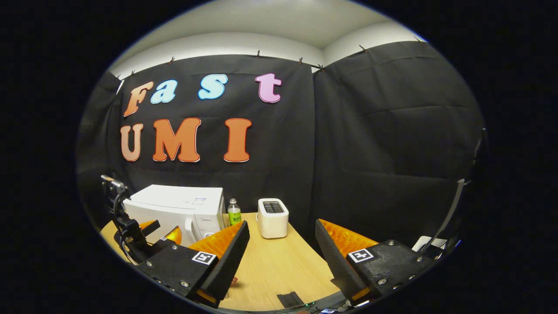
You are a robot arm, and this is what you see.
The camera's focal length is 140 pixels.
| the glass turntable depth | Not in view. |
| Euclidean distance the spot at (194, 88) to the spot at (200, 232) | 975mm. |
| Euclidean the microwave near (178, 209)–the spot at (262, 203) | 415mm. |
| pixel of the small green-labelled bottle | (234, 212) |
